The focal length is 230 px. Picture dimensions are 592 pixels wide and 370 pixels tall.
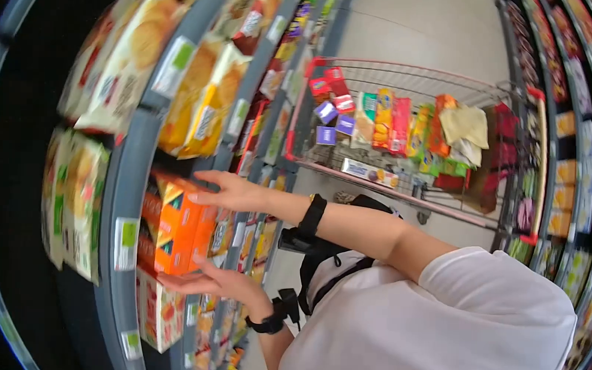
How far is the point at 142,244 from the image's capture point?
35.7 cm

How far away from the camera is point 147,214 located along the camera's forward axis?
1.167 feet

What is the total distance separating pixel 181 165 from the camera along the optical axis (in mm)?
477

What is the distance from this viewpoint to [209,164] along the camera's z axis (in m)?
0.478

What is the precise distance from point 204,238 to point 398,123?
0.693 meters

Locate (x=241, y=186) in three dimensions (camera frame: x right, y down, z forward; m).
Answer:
(-0.083, 0.003, 0.339)

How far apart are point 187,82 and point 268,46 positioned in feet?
0.797

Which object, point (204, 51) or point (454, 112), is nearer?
point (204, 51)

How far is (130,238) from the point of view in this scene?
0.251 m

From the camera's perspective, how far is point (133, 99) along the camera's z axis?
8.39 inches

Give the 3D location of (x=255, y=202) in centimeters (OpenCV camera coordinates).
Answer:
(-5.9, 2.6, 32.8)

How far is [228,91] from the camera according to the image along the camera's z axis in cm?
42.8

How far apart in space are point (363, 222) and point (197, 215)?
0.944ft

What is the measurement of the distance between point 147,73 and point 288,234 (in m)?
0.307

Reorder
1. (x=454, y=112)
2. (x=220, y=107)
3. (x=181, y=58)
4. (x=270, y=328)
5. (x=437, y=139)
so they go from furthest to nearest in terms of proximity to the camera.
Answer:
(x=437, y=139) → (x=454, y=112) → (x=220, y=107) → (x=270, y=328) → (x=181, y=58)

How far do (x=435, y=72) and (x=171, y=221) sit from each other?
30.42 inches

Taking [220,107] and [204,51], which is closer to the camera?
[204,51]

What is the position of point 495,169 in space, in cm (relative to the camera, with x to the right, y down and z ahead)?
(63.8, -4.0, 52.6)

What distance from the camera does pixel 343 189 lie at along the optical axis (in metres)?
1.230

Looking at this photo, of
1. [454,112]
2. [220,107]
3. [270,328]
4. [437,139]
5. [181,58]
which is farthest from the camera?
[437,139]

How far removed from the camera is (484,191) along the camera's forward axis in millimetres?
558

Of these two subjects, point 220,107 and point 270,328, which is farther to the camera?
point 220,107

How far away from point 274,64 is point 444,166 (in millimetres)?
651
